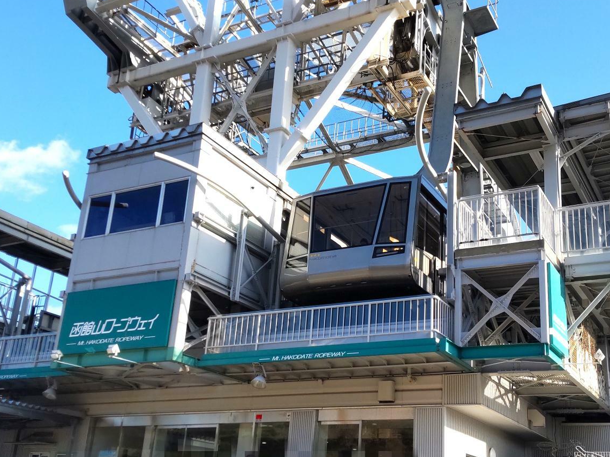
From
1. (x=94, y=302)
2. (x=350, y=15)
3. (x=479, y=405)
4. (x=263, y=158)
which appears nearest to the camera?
(x=479, y=405)

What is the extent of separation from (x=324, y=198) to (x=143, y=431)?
817cm

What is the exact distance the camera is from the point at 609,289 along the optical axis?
15.9m

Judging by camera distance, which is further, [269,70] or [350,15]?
[269,70]

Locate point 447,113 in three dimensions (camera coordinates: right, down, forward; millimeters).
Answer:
(4034, -3240, 20312)

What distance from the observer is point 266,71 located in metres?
26.2

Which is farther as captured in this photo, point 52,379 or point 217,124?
point 217,124

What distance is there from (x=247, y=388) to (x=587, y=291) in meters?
8.92

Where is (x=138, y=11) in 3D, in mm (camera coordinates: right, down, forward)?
(-5730, -7518, 26103)

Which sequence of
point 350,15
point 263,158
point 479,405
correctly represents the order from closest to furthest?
point 479,405 < point 350,15 < point 263,158

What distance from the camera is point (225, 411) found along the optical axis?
1860 centimetres

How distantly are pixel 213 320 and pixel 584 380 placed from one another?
8.97 m

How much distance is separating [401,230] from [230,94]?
10000 mm

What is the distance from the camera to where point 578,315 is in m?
18.4

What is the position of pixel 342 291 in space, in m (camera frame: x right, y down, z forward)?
(0.93, 1.54, 17.57)

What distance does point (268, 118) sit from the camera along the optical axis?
28009mm

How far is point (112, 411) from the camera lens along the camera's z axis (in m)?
20.6

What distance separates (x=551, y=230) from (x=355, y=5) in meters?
9.97

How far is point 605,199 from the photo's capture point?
23.1 meters

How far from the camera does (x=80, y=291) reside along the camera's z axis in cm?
1885

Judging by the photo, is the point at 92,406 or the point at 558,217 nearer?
the point at 558,217

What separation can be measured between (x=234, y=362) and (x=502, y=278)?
647 centimetres

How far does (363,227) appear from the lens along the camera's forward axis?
17.4 m
